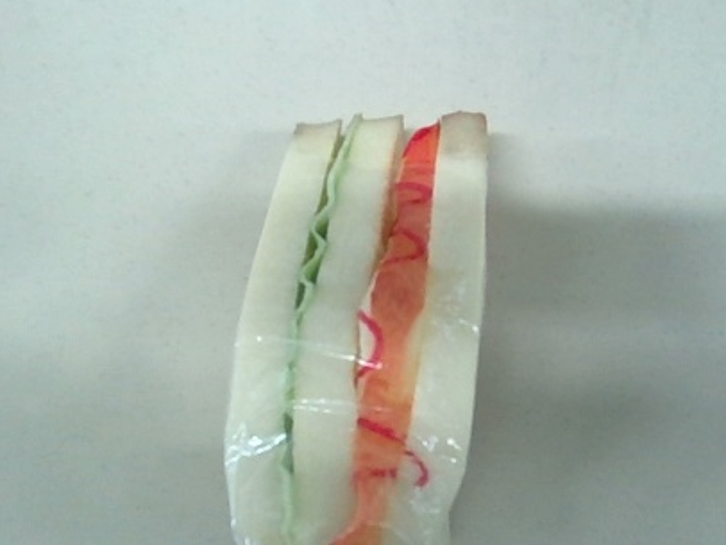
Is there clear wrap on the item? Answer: Yes, shiny clear wrap is visible around its lower part.
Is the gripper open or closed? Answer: The gripper isn't visible in this photo, so I can't tell.
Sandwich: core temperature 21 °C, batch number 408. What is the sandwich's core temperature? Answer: The sandwich's core temperature is 21 °C.
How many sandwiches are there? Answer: Just one.
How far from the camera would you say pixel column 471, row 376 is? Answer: Approximately 126 millimeters.
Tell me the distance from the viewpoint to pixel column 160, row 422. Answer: Approximately 221 millimeters.
